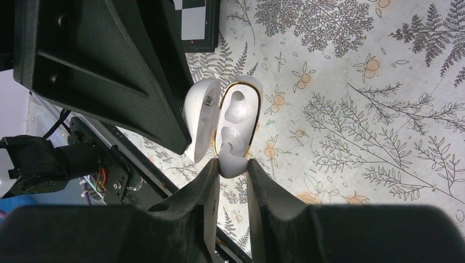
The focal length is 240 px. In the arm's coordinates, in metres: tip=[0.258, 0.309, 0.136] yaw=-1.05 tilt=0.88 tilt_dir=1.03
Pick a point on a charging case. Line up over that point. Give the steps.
Charging case: at (226, 120)
Spot straight below the gripper: (296, 136)
Error right in the picture: about 0.002 m
Error up in the picture: about 0.027 m
Picture right, in the arm's axes = (cos(yaw), sin(yaw)) = (cos(-1.05), sin(-1.05)) = (0.498, -0.867)
Picture up, in the arm's axes = (-sin(yaw), cos(yaw)) = (0.867, 0.498)
Move = error right * picture right + error up * picture up = 0.002 * (0.498, -0.867) + 0.027 * (0.867, 0.498) = (0.024, 0.012) m
Goal = tip + move = (0.258, 0.309) + (0.024, 0.012) = (0.282, 0.321) m
Length of the move = sqrt(0.024^2 + 0.012^2) = 0.027 m
Lined up before moving (within 0.02 m)? 0.027 >= 0.02, so no
